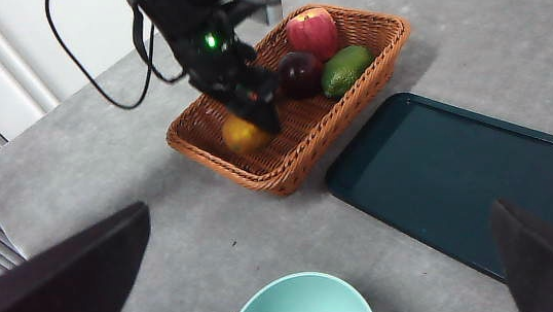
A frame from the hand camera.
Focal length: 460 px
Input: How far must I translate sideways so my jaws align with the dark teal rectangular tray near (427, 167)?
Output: 11.2 centimetres to the right
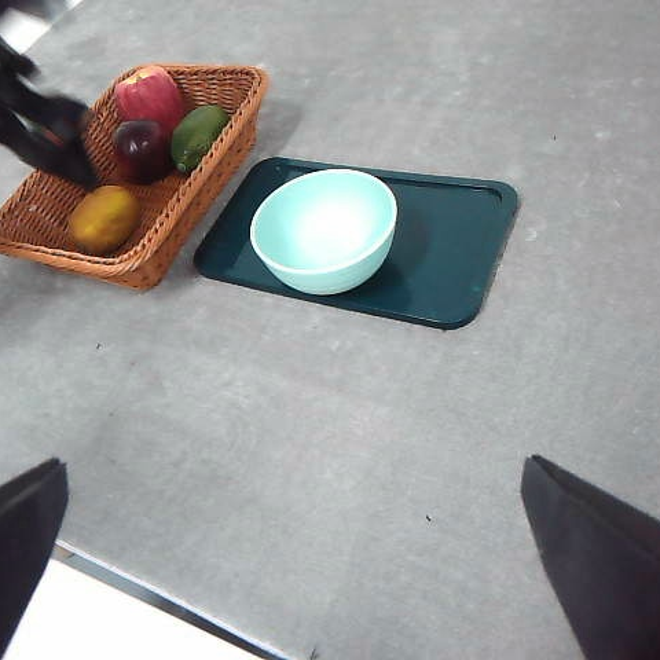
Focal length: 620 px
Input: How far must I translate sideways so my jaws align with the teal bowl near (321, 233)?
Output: 2.4 centimetres to the right
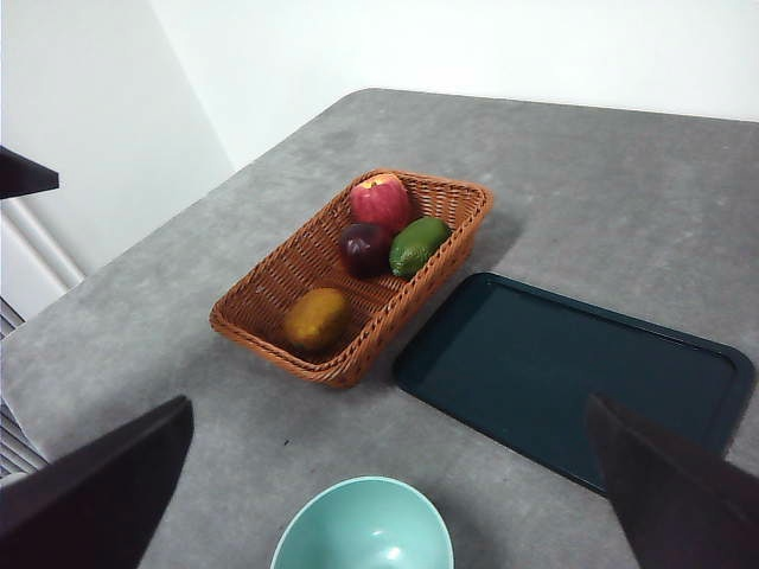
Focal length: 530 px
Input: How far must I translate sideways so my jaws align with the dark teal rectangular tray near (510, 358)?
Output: 11.0 centimetres to the right
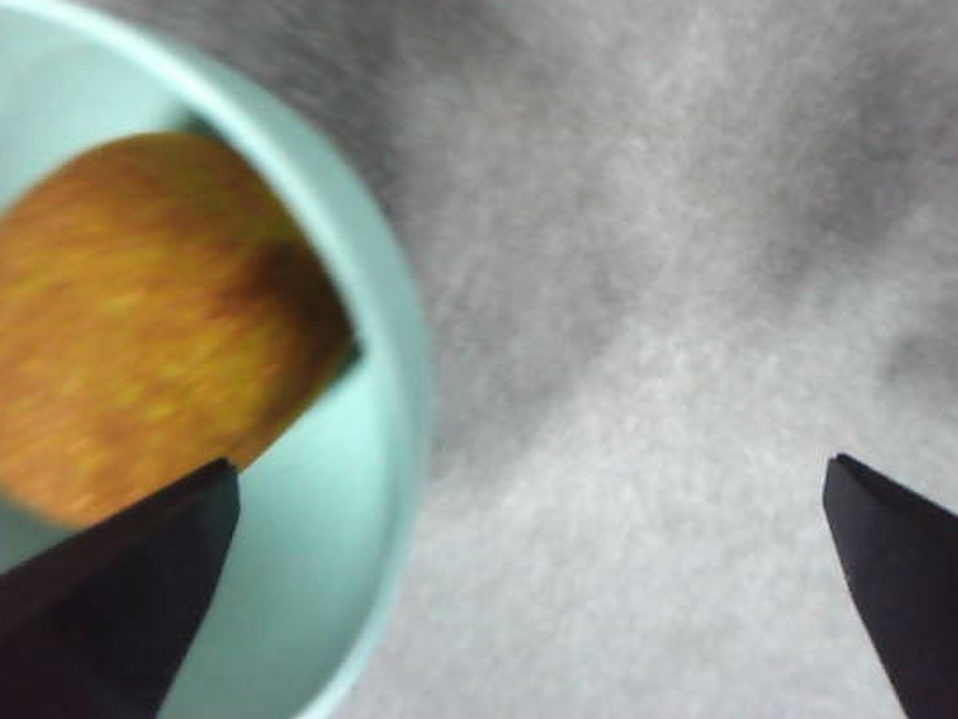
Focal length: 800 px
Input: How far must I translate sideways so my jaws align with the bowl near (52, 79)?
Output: 7.8 centimetres to the left
